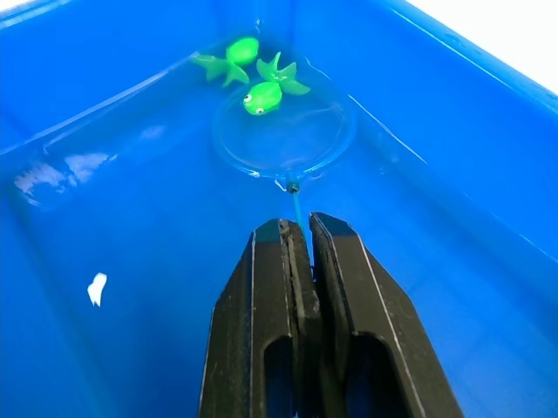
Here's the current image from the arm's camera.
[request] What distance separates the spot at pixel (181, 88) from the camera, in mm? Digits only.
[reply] 185
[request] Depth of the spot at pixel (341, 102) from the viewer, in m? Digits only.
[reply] 0.17
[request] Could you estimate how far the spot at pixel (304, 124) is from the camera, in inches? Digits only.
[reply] 7
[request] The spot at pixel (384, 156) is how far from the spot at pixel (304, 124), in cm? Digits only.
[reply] 4
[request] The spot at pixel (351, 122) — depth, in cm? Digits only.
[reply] 17
